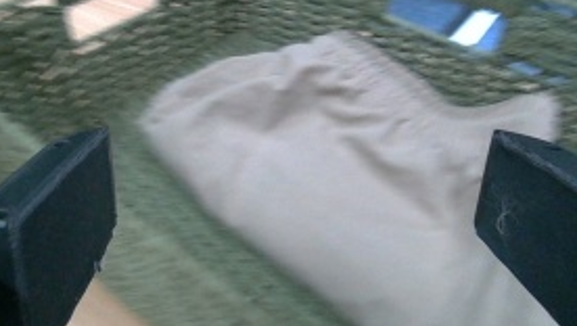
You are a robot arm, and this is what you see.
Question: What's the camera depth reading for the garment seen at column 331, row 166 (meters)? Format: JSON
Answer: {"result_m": 0.291}

